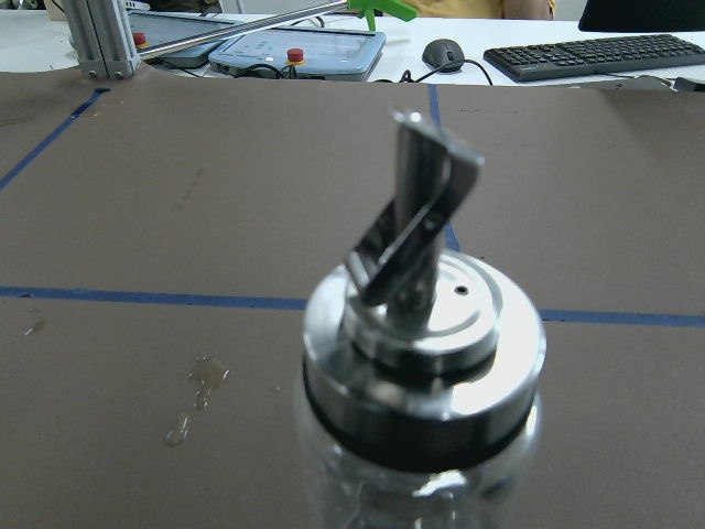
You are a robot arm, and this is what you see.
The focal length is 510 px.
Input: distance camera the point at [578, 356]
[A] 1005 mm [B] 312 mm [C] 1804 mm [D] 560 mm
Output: [B] 312 mm
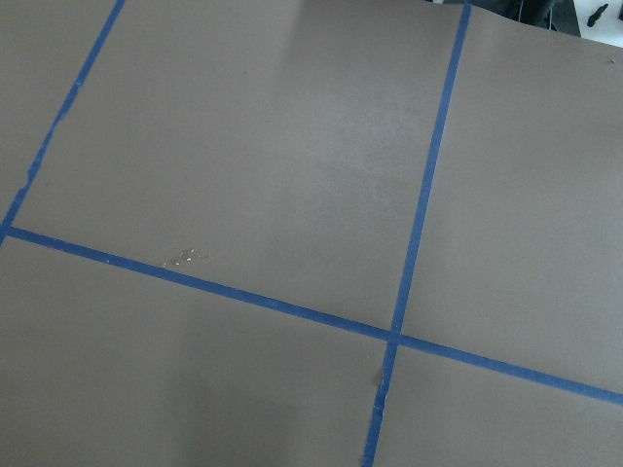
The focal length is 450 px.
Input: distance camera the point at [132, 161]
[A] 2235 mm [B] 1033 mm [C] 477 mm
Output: [C] 477 mm
